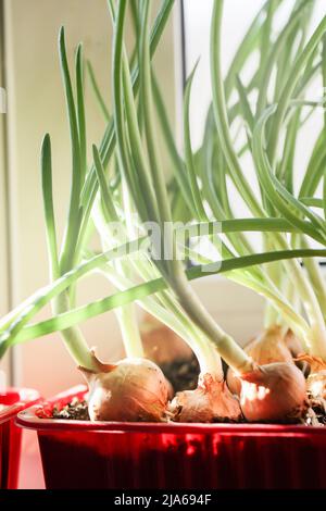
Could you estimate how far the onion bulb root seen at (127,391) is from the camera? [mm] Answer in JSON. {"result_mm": 697}
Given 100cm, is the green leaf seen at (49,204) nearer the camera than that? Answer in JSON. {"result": true}
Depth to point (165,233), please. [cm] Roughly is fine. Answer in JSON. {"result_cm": 70}
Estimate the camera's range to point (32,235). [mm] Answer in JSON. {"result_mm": 881}
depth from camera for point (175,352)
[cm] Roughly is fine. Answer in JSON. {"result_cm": 87}
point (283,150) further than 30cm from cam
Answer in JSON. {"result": true}
